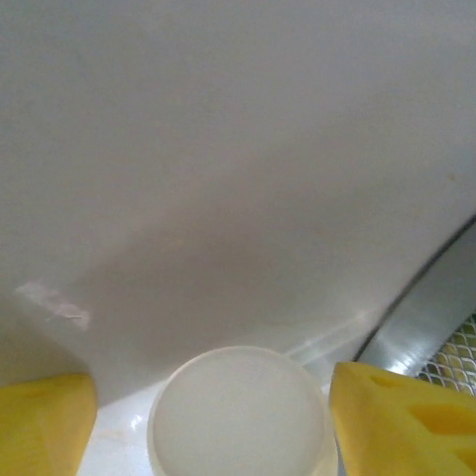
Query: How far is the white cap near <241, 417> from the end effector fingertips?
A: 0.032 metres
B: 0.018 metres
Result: B
